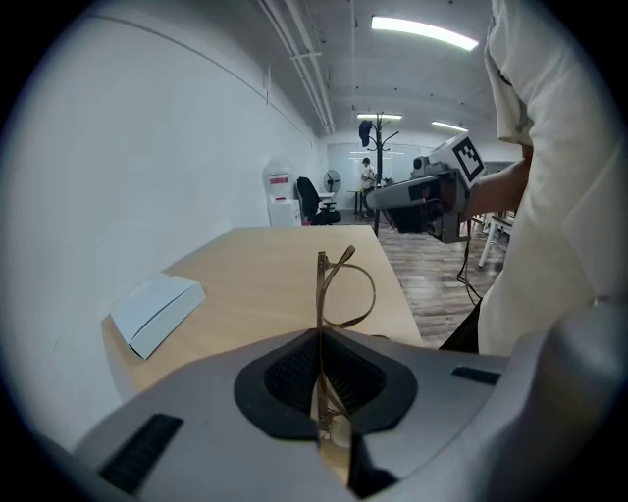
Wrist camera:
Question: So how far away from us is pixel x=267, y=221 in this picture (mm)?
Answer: 1568 mm or so.

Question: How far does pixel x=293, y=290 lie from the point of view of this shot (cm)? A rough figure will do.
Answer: 40 cm, roughly.

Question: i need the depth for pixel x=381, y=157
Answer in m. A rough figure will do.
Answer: Roughly 1.24 m.

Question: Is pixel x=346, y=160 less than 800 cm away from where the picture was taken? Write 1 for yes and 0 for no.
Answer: 1

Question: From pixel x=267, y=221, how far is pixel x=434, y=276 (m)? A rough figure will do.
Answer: roughly 2.03 m

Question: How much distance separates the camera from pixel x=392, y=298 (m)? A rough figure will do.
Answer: The camera is 0.33 m from pixel x=392, y=298.

